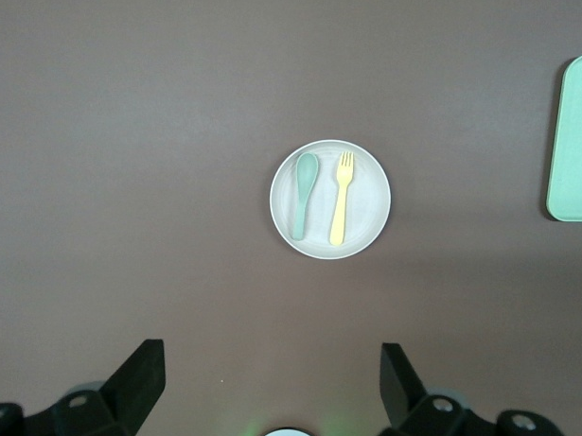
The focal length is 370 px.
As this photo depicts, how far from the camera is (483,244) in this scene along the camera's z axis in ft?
2.065

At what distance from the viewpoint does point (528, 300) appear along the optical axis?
63.9 centimetres

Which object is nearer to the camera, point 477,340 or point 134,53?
point 134,53

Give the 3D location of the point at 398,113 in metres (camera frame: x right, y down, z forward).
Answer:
(0.179, -0.172, 0.606)

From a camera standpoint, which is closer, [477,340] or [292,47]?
[292,47]

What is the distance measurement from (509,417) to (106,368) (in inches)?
30.20

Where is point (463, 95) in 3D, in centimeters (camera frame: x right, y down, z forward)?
(28.2, -20.1, 59.6)

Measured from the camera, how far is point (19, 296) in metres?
0.683

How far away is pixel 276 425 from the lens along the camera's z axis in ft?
2.293

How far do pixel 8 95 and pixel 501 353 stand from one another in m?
0.977

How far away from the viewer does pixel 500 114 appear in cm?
59.8

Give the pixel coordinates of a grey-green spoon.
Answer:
(302, 192)

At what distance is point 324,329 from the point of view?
666 mm

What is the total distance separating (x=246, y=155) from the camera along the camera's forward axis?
62.8 cm

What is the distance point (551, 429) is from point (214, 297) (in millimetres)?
618

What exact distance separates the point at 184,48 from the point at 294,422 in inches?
27.66

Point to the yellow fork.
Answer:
(340,196)

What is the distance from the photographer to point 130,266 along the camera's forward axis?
2.182ft

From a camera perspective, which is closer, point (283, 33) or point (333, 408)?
point (283, 33)
